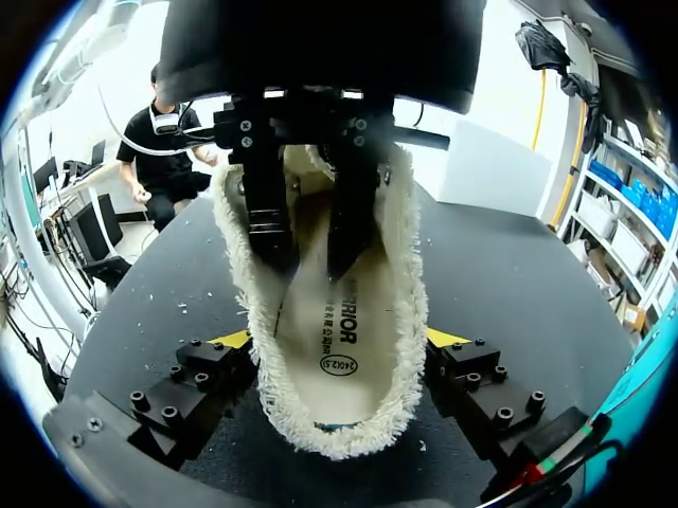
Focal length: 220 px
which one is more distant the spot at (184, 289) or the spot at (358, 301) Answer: The spot at (184, 289).
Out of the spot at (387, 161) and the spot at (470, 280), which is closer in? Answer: The spot at (387, 161).
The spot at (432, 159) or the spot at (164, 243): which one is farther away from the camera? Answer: The spot at (432, 159).
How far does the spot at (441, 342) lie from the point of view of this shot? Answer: 8.4 cm.
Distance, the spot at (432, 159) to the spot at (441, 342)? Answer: 33.4 cm.
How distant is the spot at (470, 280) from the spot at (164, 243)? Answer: 32.1 cm.
